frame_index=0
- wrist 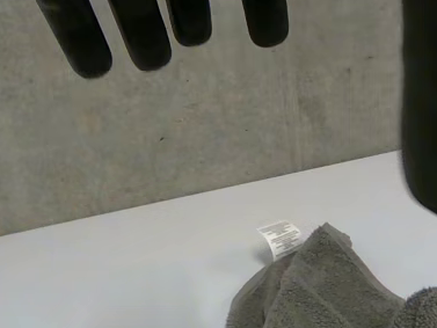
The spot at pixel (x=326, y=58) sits 69.0 cm from the camera.
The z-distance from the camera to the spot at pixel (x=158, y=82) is 66.9 cm.
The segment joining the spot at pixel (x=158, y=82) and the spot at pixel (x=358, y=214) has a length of 34.0 cm.
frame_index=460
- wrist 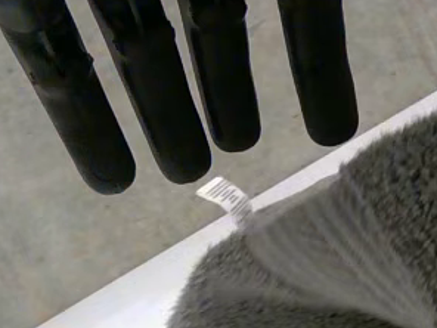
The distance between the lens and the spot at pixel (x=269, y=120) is 59.0 cm.
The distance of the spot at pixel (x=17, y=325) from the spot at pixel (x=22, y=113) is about 21.2 cm.
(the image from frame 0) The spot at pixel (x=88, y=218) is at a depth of 72.0 cm.
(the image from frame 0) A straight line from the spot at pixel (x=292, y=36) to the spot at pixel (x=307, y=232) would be 29.4 cm long.
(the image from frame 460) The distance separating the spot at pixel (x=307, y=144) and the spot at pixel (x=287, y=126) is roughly 2.8 cm.
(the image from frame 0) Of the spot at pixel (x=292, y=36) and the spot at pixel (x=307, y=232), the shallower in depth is the spot at pixel (x=307, y=232).
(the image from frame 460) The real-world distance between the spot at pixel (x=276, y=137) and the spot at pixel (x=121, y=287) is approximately 21.1 cm.
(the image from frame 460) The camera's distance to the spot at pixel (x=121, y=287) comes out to 55.4 cm.
